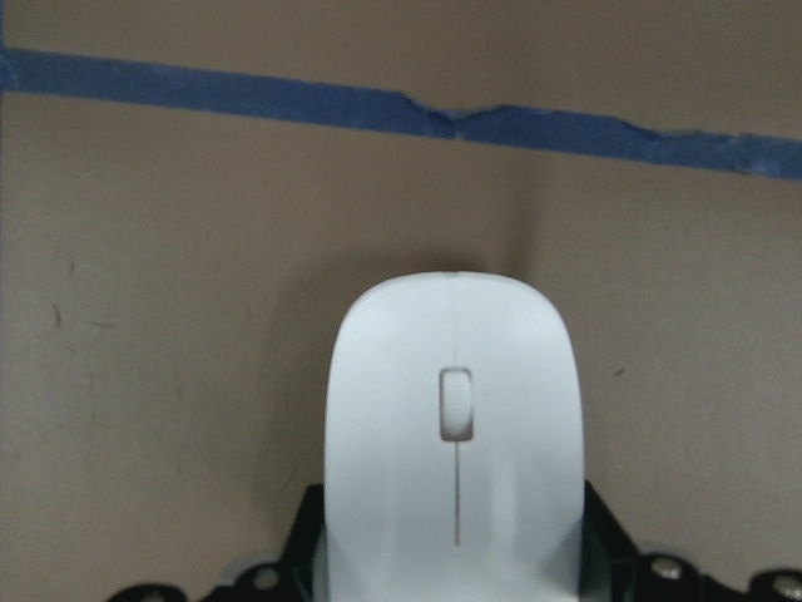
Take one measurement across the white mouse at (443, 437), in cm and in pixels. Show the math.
Actual span ≈ 6.0 cm
Endpoints: (326, 437), (582, 437)
Span in pixels = 582 - 326 = 256 px
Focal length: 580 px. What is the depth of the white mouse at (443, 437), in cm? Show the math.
Distance from the camera = focal length * actual span / span in pixels = 580 * 6.0 / 256 = 13.6 cm
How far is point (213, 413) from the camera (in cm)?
15.6
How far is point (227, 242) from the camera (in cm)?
14.9
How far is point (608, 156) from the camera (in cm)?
14.8
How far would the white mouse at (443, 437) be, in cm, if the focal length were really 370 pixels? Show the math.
Distance from the camera = focal length * actual span / span in pixels = 370 * 6.0 / 256 = 8.7 cm
